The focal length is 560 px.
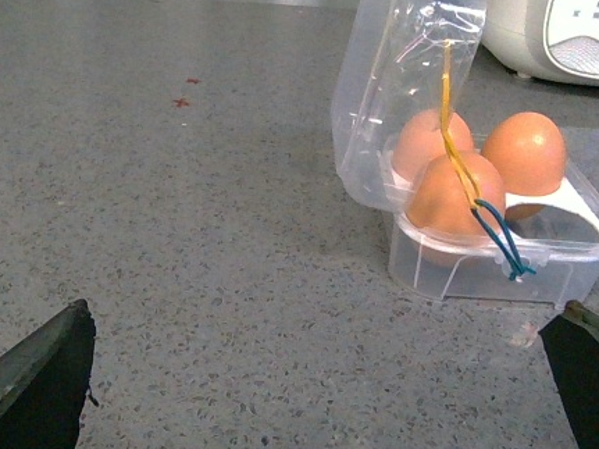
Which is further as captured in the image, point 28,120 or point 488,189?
point 28,120

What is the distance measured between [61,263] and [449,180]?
7.02 inches

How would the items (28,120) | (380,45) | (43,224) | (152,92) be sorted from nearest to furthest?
(380,45) < (43,224) < (28,120) < (152,92)

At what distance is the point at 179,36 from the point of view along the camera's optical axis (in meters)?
0.564

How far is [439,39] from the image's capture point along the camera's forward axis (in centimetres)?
21.0

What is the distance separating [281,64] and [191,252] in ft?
0.963

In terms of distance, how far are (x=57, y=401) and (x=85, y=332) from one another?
0.046 ft

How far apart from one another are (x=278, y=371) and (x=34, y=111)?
0.286 metres

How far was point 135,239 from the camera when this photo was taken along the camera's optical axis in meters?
0.271

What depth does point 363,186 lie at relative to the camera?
0.243 m

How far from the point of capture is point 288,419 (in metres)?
0.195

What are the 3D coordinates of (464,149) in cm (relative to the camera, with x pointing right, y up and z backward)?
(7.8, 3.6, -26.6)

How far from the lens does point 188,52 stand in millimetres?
524

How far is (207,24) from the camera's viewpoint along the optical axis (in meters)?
0.615

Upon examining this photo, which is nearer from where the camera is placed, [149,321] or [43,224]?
[149,321]

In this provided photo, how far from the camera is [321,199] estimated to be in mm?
317

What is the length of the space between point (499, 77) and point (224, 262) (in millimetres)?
374

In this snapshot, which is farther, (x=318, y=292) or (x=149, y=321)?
(x=318, y=292)

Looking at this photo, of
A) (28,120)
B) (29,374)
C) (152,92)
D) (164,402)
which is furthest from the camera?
(152,92)

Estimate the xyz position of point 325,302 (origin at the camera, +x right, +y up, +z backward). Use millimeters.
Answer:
(11, -34, -246)

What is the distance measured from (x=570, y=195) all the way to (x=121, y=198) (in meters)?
0.231

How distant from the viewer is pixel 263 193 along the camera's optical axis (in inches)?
12.46

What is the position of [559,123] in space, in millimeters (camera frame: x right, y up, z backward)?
(205, 81, -445)
